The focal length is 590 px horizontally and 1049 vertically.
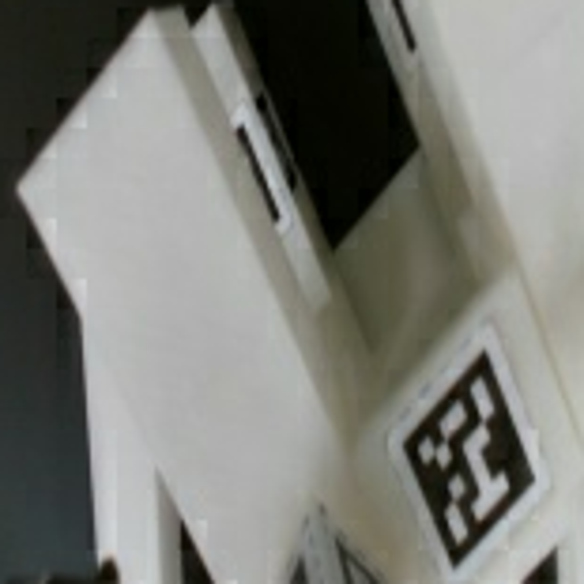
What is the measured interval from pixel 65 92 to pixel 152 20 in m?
0.12

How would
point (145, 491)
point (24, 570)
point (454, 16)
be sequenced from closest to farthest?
point (454, 16)
point (145, 491)
point (24, 570)

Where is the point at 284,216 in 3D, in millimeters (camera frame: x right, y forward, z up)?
(-2, 183, 13)

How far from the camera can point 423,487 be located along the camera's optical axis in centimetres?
12.0

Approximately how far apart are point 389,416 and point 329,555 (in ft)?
0.08

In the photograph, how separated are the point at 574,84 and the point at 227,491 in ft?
0.26

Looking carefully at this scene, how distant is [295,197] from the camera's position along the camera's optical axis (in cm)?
18.8

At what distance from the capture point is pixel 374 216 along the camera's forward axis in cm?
20.9

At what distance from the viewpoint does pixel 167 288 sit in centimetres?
11.2

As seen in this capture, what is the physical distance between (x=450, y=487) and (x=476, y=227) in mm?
39

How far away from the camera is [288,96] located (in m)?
0.21

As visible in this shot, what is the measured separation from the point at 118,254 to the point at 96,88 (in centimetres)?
1.7

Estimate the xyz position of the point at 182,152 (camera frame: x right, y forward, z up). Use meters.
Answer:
(-0.019, 0.108, 0.014)

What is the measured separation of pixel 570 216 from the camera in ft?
0.36

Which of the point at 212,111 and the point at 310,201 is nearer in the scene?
the point at 212,111

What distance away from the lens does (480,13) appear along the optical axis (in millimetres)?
104

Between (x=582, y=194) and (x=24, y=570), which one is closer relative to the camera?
(x=582, y=194)

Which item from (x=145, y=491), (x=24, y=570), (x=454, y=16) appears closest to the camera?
(x=454, y=16)

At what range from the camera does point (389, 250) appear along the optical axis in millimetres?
209

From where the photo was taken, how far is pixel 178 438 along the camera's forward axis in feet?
0.38

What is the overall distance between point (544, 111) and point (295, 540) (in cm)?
6.6

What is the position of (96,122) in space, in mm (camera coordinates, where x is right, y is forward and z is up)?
(-34, 107, 17)

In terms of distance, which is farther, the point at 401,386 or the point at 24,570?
the point at 24,570
